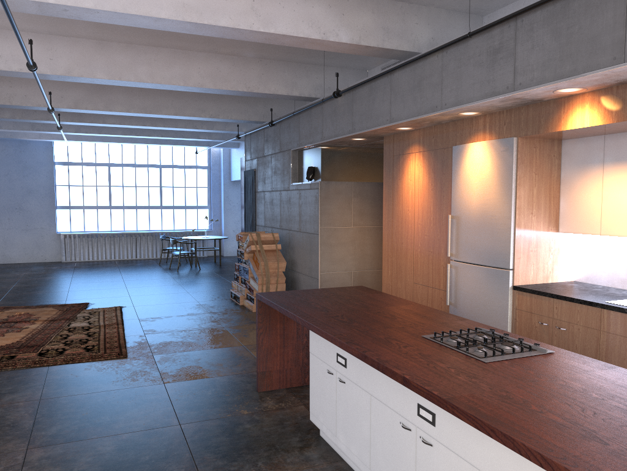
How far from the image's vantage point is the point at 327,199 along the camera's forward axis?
8286 mm

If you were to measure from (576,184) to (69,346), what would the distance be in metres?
6.15

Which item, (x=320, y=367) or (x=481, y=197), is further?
(x=481, y=197)

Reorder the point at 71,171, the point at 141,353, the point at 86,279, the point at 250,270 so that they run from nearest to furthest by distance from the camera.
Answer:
the point at 141,353 < the point at 250,270 < the point at 86,279 < the point at 71,171

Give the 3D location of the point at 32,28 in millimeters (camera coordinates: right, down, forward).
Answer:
(-3791, -2719, 6747)

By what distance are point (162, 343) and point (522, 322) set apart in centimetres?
447

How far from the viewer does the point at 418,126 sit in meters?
6.32

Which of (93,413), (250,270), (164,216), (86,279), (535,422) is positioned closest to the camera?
(535,422)

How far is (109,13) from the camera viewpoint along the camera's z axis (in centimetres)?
473

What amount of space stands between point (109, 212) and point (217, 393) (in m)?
13.4

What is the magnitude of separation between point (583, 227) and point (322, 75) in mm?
5018

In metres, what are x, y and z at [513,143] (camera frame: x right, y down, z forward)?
(1.65, -0.97, 5.06)

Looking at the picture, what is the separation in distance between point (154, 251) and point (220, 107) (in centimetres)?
797

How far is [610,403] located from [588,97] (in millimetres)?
2829

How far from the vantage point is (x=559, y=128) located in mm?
4602

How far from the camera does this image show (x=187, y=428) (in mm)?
4391

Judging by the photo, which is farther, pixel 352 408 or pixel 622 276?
pixel 622 276

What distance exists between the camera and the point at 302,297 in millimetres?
4953

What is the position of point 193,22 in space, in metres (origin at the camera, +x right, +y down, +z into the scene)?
(-1.32, -2.06, 4.99)

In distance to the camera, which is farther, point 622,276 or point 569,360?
point 622,276

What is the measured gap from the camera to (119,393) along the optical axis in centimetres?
520

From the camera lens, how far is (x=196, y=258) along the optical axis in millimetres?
14541

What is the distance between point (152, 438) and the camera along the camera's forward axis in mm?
4219
